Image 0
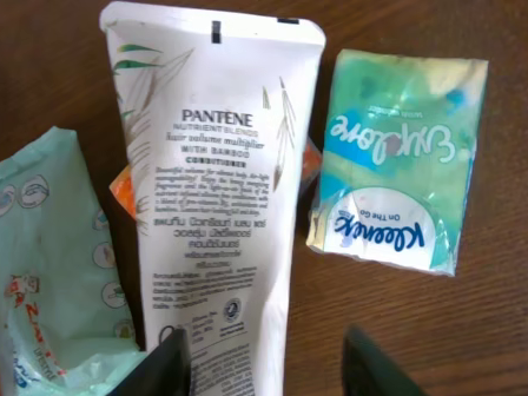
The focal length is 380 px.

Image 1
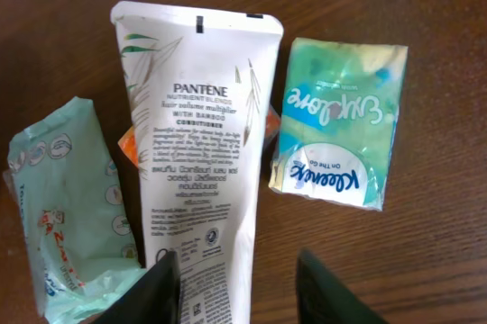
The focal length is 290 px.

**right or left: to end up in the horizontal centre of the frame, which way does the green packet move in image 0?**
right

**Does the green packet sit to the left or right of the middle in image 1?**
left

